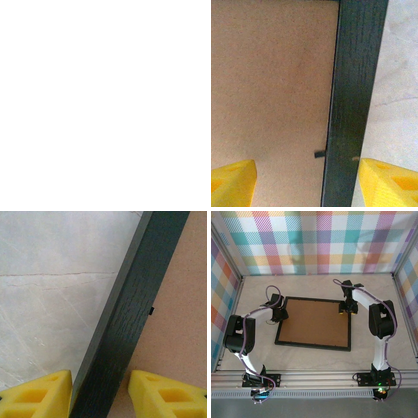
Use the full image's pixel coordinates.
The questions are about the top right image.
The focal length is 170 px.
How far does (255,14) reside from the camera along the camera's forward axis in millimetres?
88

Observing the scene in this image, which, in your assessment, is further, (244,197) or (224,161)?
(224,161)

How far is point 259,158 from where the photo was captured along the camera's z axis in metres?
0.116

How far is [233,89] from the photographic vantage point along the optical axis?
0.324 feet

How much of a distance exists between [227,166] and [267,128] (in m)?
0.036

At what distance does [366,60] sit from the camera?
0.104 m

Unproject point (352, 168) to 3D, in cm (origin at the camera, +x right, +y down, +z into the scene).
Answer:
(2.8, 4.9, 12.9)

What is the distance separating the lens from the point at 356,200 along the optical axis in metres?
0.140

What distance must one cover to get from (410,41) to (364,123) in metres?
0.056

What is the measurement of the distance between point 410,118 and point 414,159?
3.5cm

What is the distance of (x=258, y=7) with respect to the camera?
0.283 ft

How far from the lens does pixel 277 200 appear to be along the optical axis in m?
0.130

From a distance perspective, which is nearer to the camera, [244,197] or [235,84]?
[244,197]

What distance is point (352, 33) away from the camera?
98 mm

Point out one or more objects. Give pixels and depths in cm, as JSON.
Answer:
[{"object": "rail", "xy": [355, 85], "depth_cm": 10.9}]

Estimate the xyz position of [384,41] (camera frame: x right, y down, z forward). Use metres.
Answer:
(0.040, -0.035, 0.098)

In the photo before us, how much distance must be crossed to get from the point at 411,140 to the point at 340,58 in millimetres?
77
